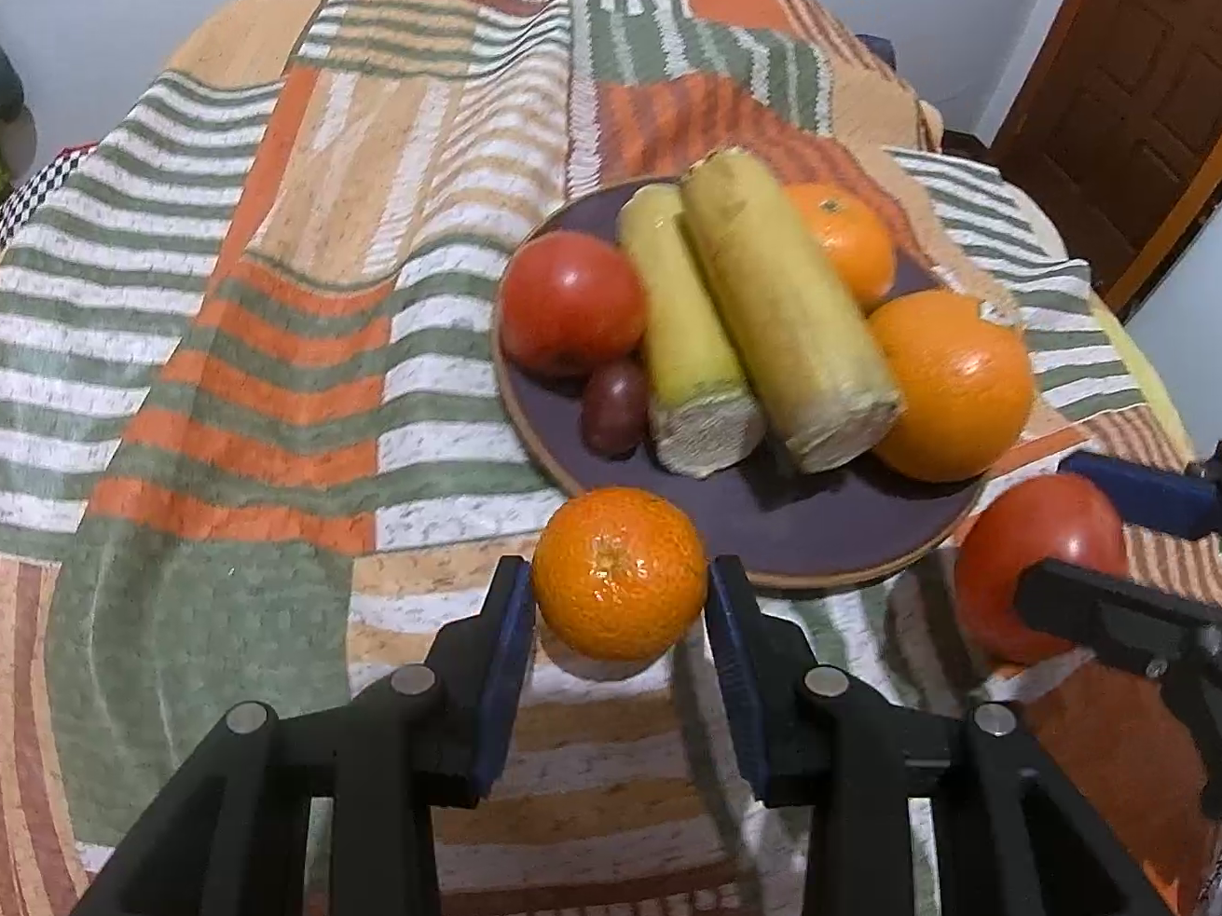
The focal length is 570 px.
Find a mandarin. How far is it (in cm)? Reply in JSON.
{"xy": [619, 571], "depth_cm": 10.4}
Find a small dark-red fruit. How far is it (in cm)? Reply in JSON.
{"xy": [616, 407], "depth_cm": 16.5}
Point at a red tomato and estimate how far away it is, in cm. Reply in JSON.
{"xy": [570, 301], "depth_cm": 15.9}
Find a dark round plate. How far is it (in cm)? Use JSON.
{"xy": [808, 515], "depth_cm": 17.1}
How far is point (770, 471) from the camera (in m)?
0.182
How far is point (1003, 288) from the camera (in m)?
0.249
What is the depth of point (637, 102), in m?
0.298
